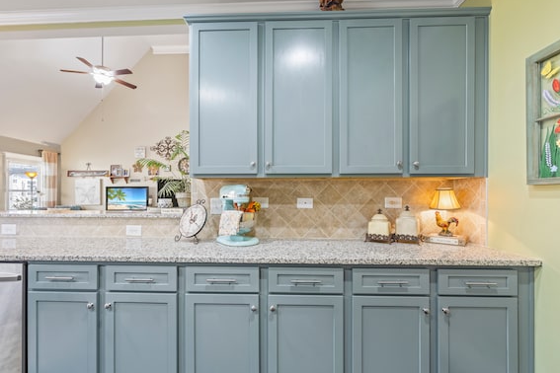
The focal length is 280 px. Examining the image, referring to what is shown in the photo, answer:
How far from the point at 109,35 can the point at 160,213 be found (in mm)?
1643

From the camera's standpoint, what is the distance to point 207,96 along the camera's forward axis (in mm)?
1922

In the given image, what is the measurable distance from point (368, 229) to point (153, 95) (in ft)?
20.1

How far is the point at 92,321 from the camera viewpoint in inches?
62.7

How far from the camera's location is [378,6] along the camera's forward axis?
2214 mm

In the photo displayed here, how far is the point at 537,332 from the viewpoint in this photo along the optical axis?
160 cm

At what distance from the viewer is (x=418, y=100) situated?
6.24ft

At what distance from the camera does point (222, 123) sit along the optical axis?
1.92 meters

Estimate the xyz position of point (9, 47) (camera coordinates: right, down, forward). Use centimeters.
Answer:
(-401, -205, 400)

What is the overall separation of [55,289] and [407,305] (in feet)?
6.73

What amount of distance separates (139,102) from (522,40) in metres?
6.80

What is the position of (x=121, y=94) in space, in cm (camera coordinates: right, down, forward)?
(-374, -218, 649)

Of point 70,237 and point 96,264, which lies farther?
point 70,237

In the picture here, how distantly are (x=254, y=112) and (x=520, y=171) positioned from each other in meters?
1.64

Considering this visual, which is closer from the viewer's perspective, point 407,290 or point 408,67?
point 407,290

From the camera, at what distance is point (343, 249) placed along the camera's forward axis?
1845 mm

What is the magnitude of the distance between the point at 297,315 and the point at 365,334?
397mm

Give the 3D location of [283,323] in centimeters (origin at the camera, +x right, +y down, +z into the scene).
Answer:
(2, 79, 161)

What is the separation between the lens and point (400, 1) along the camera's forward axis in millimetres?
2204

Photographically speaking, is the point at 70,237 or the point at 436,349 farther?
the point at 70,237

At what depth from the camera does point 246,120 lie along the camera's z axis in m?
1.92
